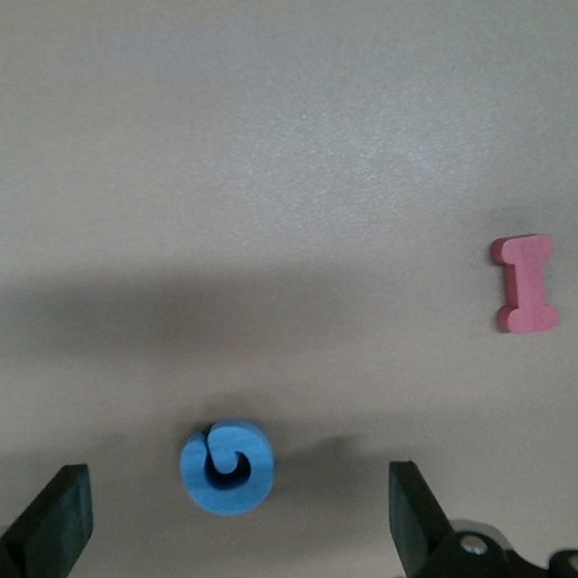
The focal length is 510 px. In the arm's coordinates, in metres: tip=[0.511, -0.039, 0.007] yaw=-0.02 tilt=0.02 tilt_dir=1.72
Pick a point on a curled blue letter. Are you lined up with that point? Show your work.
Curled blue letter: at (226, 468)
Spot straight below the gripper: (241, 464)
Error right in the picture ≈ -0.006 m
Error up in the picture ≈ -0.002 m
Picture right, in the arm's axes = (cos(yaw), sin(yaw)) = (cos(-0.02), sin(-0.02)) = (1.000, -0.020)
Picture up, in the arm's axes = (-sin(yaw), cos(yaw)) = (0.020, 1.000)
Move = error right * picture right + error up * picture up = -0.006 * (1.000, -0.020) + (-0.002) * (0.020, 1.000) = (-0.006, -0.002) m
Target = tip + move = (0.511, -0.039) + (-0.006, -0.002) = (0.505, -0.041) m
Distance to move = sqrt((-0.006)^2 + (-0.002)^2) = 0.006 m
Lined up (within 0.02 m)? 0.006 < 0.02, so yes
